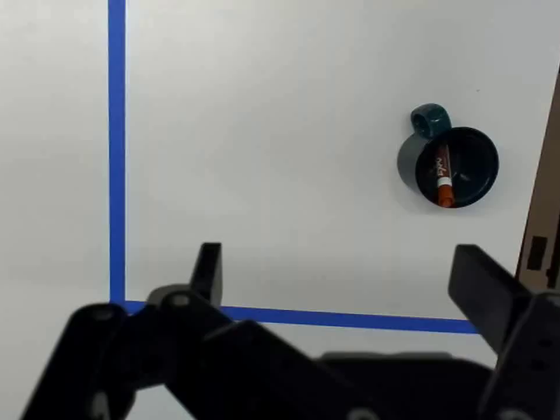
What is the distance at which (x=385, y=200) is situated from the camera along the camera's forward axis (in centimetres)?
65.0

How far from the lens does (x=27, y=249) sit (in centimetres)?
63.5

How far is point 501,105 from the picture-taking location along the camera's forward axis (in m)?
0.628

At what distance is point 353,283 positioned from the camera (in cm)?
67.6

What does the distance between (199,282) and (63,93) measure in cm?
56.9

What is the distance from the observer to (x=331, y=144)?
2.058 ft

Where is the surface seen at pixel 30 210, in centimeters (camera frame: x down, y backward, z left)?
(0.0, -62.1, 37.4)

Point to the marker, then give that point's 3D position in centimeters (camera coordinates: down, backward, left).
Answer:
(444, 174), at (-4.6, -56.7, -21.1)

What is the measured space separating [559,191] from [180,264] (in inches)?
50.17

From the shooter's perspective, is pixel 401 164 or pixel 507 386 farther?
pixel 401 164

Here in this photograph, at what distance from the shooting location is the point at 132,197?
0.626 meters

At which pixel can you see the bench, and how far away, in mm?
(257, 146), 622 mm

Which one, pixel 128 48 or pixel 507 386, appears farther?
pixel 128 48

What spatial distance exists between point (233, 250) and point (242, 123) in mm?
192

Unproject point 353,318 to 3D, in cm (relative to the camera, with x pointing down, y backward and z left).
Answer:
(17.2, -68.6, -11.5)

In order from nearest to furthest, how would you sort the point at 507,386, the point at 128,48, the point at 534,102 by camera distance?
the point at 507,386
the point at 128,48
the point at 534,102

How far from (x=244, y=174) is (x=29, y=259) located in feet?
1.176

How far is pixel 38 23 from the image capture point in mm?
564

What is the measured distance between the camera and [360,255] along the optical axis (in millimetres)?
667

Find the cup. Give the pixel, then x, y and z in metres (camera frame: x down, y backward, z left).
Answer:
(407, 161), at (-0.065, -0.588, -0.170)
